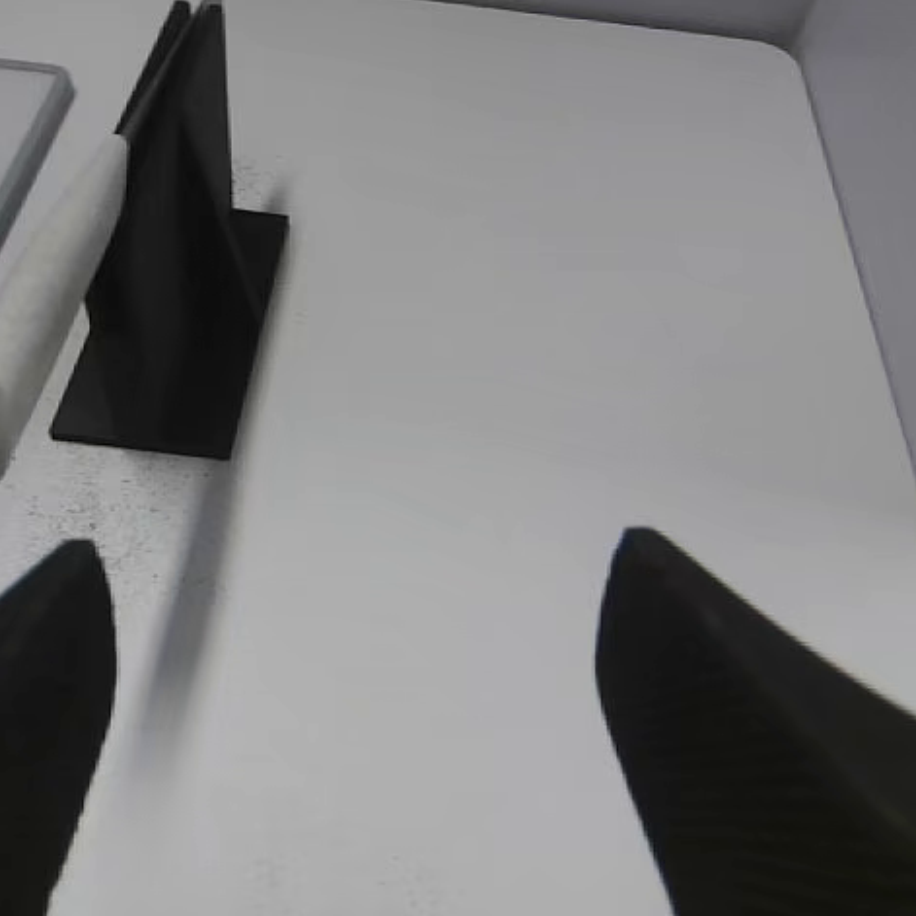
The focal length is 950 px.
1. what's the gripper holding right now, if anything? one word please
nothing
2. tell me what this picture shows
a gripper's two dark fingers are open over a mostly bare white surface, with a black stand toward the upper left that has a thin rod with a thick white handle leaning on it, and part of a grey-edged object at the left edge.
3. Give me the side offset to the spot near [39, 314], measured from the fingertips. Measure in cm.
8.6 cm to the left
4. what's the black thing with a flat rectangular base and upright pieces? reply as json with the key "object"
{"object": "stand"}
